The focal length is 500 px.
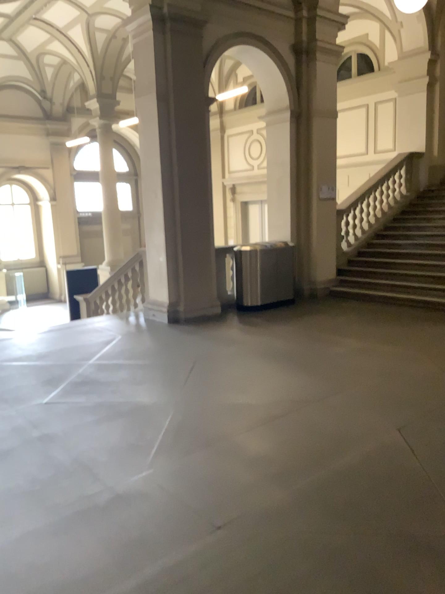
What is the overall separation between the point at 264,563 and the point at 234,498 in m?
0.53

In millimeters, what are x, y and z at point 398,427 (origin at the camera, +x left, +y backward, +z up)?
(-1244, -3492, -957)

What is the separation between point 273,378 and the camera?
459 cm

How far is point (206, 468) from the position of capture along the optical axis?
3.04m

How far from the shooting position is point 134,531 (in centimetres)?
245

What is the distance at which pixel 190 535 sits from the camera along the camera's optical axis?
241 cm

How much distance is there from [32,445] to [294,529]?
1.94 m

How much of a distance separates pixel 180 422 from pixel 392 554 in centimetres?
184

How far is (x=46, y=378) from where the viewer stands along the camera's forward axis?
4781 mm

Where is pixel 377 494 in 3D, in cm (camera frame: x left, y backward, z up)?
(-85, -270, -110)

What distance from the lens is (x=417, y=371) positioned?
4.58 m

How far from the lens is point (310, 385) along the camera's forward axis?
4.36 meters

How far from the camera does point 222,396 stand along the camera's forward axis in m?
4.20

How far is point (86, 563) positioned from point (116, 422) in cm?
155

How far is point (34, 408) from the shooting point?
13.3ft

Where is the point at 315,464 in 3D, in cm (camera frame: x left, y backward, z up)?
(-57, -305, -106)
